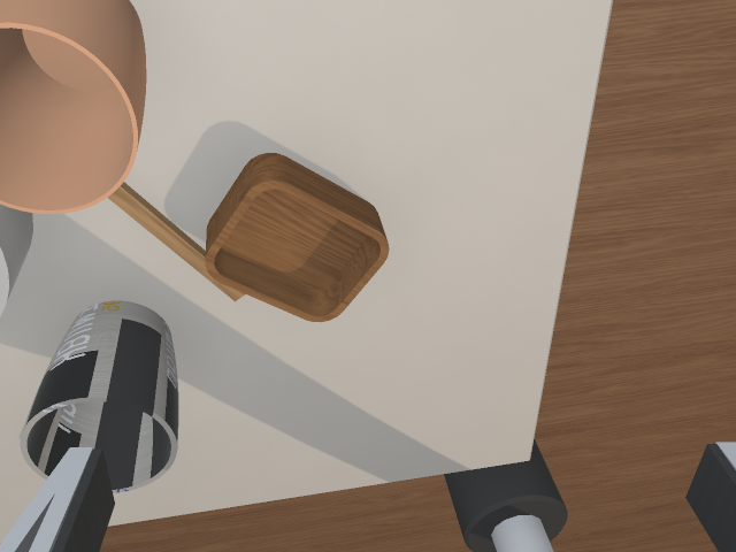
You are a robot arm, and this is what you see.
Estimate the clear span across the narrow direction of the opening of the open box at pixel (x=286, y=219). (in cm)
6.0cm.
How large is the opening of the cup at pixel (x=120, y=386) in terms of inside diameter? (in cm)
6.9cm.
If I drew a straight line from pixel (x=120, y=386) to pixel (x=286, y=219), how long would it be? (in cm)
12.1cm.
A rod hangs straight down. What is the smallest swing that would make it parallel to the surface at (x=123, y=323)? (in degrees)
8 degrees.
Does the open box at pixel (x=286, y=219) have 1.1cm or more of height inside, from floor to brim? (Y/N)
Y.
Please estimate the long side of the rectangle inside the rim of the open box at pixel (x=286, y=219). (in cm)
7.5cm.
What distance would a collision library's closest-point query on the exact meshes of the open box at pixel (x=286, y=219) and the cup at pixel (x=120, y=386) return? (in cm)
5.3cm.
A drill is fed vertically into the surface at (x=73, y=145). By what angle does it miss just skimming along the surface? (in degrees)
4 degrees.
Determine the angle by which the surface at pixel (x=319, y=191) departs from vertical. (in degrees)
0 degrees.
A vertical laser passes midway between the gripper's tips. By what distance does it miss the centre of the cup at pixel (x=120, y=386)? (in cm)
21.7cm.
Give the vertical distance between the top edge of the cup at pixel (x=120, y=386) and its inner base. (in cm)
7.6cm.
